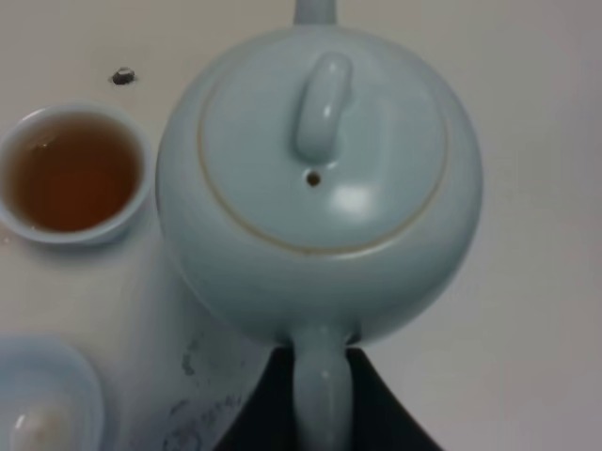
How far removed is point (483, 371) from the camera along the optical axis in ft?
0.76

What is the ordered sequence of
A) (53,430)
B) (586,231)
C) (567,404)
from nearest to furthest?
1. (53,430)
2. (567,404)
3. (586,231)

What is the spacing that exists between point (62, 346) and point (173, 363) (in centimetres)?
4.0

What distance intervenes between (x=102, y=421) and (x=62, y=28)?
188mm

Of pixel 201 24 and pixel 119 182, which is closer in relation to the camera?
pixel 119 182

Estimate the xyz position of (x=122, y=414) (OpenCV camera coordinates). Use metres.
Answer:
(-0.066, 0.071, 0.213)

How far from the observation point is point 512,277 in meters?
0.25

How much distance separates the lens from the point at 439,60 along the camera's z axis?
29.1 cm

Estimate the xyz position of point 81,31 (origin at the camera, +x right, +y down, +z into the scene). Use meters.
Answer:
(-0.107, -0.094, 0.281)

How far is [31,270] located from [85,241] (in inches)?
1.38

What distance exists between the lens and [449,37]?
0.972 feet

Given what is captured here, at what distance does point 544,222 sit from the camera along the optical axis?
260mm

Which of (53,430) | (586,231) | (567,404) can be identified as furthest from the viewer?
(586,231)

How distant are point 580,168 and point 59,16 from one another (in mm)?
261

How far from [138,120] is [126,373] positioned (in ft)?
0.38

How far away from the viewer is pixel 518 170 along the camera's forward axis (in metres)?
0.27

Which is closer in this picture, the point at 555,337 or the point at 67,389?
the point at 67,389

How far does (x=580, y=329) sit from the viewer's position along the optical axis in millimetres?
241

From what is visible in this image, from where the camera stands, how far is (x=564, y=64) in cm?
29.4

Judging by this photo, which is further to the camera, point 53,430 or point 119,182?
point 119,182

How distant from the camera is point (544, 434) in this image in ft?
0.73

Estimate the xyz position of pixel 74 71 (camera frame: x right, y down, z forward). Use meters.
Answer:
(-0.107, -0.072, 0.272)

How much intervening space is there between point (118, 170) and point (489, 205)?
16.3 cm
